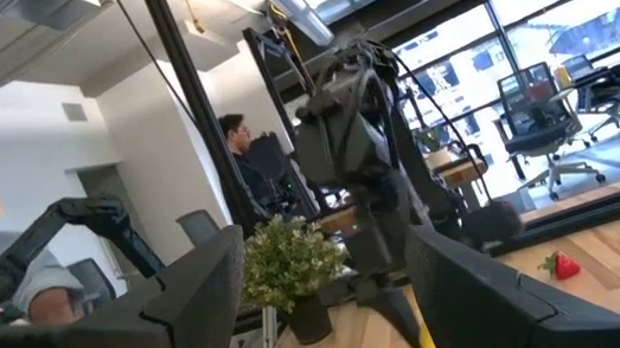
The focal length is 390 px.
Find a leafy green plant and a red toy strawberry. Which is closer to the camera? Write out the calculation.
Leafy green plant: at (293, 259), depth ≈ 62.8 cm
Red toy strawberry: at (558, 264), depth ≈ 53.3 cm
Depths: 53.3 < 62.8
Closer: red toy strawberry
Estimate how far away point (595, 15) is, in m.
3.87
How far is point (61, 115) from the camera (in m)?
3.90
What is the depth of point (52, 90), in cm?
393.8
